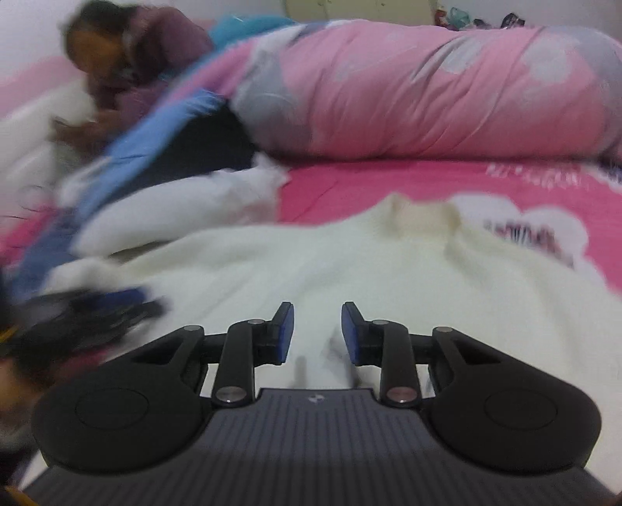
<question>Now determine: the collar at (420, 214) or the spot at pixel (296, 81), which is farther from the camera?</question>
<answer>the spot at pixel (296, 81)</answer>
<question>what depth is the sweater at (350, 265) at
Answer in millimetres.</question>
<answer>214 mm</answer>
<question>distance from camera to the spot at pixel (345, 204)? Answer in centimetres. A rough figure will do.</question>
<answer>31 cm</answer>
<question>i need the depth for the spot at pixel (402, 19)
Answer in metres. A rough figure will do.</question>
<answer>1.36 m</answer>
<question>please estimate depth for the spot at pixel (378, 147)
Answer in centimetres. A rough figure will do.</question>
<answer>39 cm</answer>
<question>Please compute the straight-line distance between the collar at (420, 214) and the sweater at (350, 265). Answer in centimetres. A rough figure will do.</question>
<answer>8 cm</answer>
